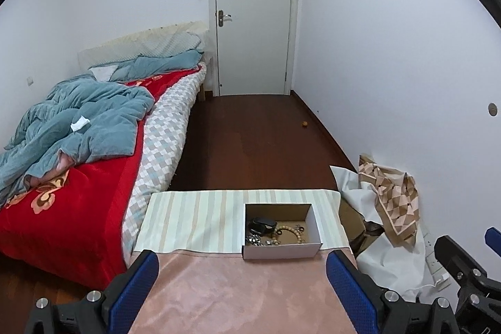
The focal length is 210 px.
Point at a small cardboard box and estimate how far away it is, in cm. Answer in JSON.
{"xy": [292, 215], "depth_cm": 55.6}
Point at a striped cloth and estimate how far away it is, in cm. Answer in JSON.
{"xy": [198, 221], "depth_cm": 57.1}
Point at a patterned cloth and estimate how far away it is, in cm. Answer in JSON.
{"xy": [165, 126], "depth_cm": 89.7}
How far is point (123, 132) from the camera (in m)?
0.72
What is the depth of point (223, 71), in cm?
213.3
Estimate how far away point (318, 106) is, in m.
1.76
